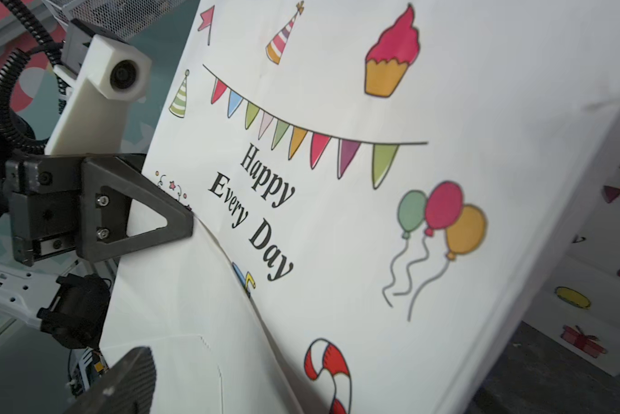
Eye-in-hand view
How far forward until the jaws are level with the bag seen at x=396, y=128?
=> 1.1 inches
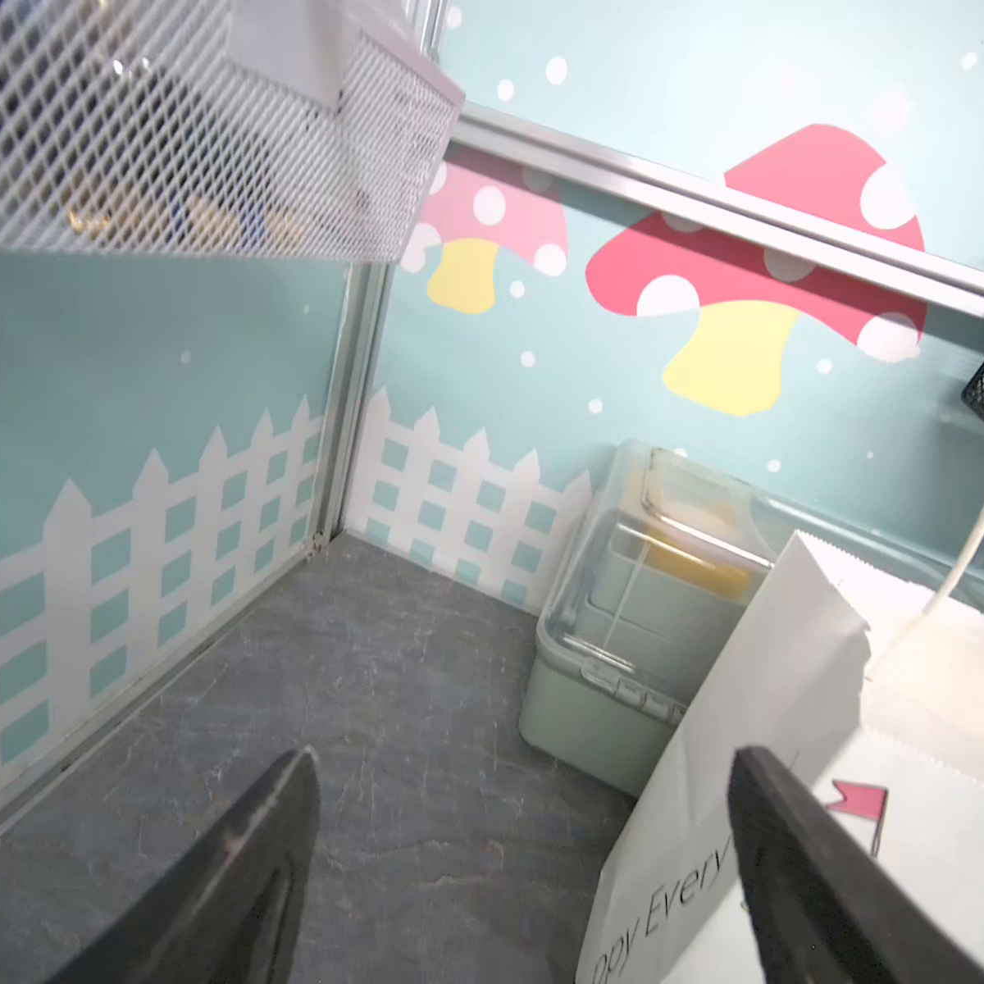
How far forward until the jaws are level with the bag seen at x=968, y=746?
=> 4.6 inches
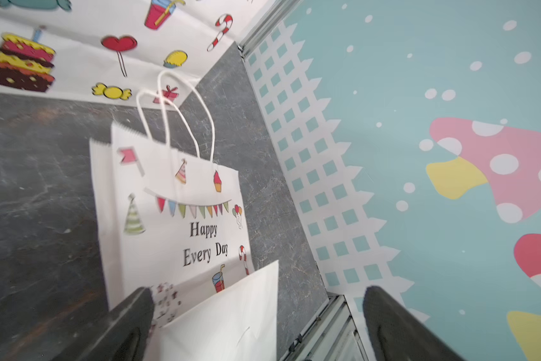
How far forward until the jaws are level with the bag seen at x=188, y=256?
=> 5.0 inches
